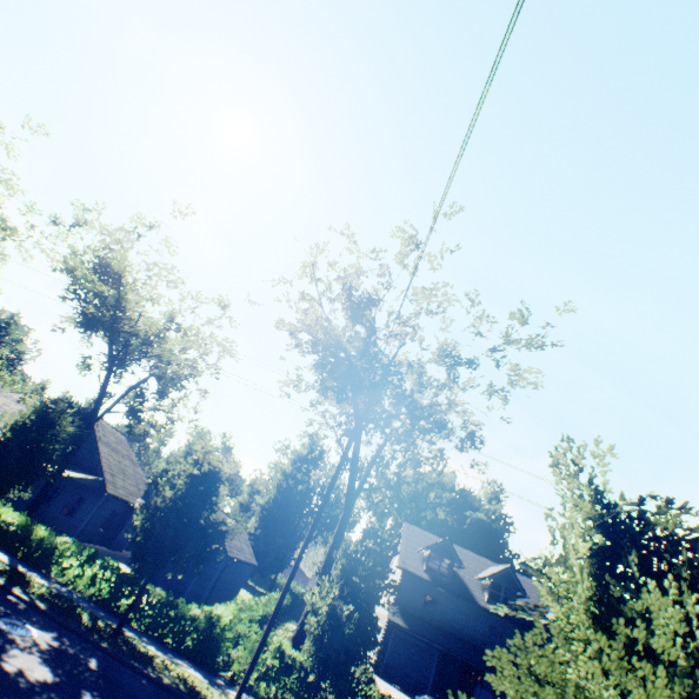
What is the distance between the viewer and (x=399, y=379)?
17876 mm

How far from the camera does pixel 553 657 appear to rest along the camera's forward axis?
3.70 m

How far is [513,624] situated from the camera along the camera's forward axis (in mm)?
27485

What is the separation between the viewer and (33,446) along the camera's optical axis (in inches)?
637

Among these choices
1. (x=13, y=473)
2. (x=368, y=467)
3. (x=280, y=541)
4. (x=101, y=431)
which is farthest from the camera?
(x=280, y=541)

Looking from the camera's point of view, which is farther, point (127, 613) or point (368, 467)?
point (368, 467)

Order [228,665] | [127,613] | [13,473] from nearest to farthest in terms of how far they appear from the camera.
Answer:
[127,613], [228,665], [13,473]

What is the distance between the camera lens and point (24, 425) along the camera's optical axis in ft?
50.6

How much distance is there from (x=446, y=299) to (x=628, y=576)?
50.2 ft

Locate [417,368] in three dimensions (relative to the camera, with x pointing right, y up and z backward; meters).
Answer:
(3.96, -1.21, -22.05)

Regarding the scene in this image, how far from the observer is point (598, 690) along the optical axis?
3712 mm

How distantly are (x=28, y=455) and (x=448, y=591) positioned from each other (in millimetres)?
28217

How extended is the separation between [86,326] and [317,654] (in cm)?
1735

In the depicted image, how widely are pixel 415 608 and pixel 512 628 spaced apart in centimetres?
716

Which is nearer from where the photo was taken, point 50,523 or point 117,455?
point 50,523

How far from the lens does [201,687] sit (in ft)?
39.7

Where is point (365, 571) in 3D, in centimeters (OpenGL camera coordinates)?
(61, -846, -1403)

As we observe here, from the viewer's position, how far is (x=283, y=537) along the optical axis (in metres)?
56.1

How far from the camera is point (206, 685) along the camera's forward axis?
41.2ft

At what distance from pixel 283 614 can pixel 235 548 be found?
734 inches

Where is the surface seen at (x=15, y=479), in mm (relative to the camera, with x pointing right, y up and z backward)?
(-13450, -5289, -14823)

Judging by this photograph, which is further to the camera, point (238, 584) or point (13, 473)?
point (238, 584)

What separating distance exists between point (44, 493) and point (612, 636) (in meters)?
24.0
